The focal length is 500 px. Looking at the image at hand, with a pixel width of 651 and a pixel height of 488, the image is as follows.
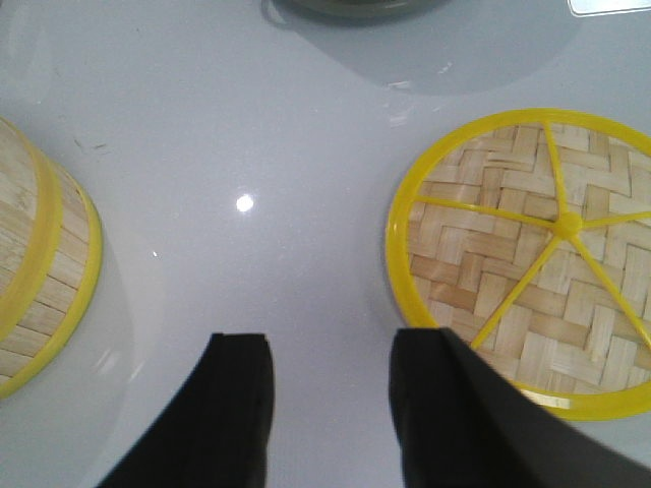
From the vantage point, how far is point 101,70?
482 mm

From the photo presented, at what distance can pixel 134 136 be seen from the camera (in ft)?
1.46

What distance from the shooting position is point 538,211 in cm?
32.6

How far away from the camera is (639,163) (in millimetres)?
348

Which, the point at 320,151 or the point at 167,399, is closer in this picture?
the point at 167,399

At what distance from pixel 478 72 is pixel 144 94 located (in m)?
0.30

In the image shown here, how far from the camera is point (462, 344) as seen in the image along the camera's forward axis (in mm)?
104

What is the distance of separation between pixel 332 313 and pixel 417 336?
24.9 cm

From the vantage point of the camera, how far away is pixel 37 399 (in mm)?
357

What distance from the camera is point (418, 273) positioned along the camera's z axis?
0.34m

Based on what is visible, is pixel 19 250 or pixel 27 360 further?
pixel 27 360

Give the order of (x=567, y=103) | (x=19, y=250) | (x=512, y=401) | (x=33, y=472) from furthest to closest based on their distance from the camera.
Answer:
(x=567, y=103)
(x=33, y=472)
(x=19, y=250)
(x=512, y=401)

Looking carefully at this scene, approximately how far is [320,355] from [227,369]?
25.6 cm

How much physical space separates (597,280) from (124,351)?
1.049 ft

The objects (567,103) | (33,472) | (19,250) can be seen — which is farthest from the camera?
(567,103)

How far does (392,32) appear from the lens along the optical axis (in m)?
0.46

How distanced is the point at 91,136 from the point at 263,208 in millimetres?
180

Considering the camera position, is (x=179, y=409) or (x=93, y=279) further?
(x=93, y=279)

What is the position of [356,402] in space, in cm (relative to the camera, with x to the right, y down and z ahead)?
(2.3, 11.1, 33.0)

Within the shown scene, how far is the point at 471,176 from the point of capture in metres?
0.35

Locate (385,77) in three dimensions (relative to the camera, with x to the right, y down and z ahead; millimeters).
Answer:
(55, -134, 436)

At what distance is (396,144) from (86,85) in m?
0.30

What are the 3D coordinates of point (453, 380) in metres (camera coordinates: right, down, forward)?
(0.024, 0.028, 0.094)
